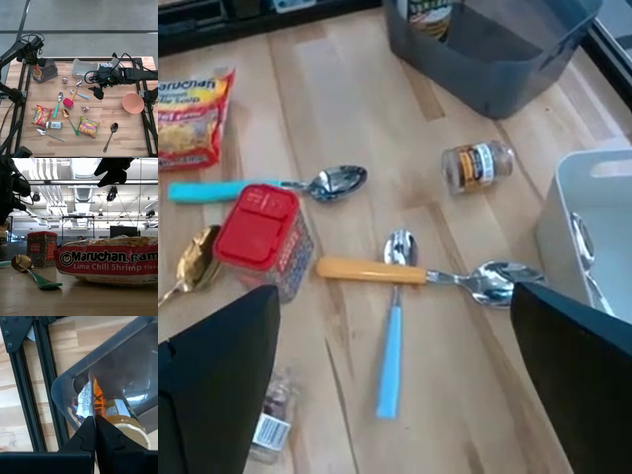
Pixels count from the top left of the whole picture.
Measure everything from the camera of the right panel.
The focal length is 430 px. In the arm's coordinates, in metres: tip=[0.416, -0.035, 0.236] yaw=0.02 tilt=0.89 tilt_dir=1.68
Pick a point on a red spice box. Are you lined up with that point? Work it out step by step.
Red spice box: pixel (262, 230)
Where the gripper would land, going straight down: (416, 424)
Offset right in the image ≈ -0.103 m
Offset up in the image ≈ 0.119 m
Image right, in the arm's axes = (cos(yaw), sin(yaw)) = (cos(0.02), sin(0.02)) = (1.000, 0.020)
Image up, in the arm's axes = (-sin(yaw), cos(yaw)) = (-0.020, 1.000)
Move = offset right × image right + offset up × image up = -0.103 × (1.000, 0.020) + 0.119 × (-0.020, 1.000) = (-0.105, 0.117) m
New position = tip + move = (0.416, -0.035) + (-0.105, 0.117) = (0.311, 0.082) m
Distance to move = √((-0.105)² + 0.117²) = 0.157 m
Lined up (within 0.02 m)? 0.157 ≥ 0.02, so no
